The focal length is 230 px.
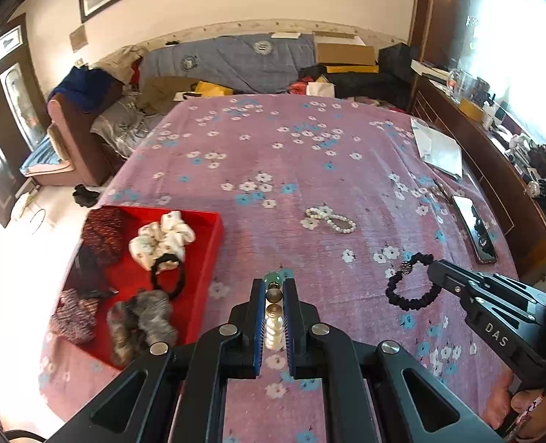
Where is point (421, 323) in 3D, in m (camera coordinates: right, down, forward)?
(0.201, 0.137, 0.233)

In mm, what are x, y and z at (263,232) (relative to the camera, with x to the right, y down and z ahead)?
(-14, 16, 326)

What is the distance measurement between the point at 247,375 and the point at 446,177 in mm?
566

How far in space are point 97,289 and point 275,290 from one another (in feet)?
0.909

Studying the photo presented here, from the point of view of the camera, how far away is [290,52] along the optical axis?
1223 mm

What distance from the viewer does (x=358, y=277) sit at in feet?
0.921

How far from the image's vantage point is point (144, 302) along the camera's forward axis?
0.210 m

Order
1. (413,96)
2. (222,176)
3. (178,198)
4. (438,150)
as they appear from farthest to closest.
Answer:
(413,96) > (438,150) > (222,176) > (178,198)

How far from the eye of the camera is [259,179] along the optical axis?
0.394 metres

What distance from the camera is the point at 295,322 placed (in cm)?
8.5

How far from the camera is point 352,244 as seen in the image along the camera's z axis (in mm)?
313

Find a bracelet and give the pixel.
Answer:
(331, 221)

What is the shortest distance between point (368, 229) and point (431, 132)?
1.574 ft

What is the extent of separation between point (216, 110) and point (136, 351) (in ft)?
1.995

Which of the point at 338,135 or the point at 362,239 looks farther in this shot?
the point at 338,135

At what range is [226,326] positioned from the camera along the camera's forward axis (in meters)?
0.081

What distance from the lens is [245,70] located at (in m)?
1.327

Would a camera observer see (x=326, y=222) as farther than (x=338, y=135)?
No
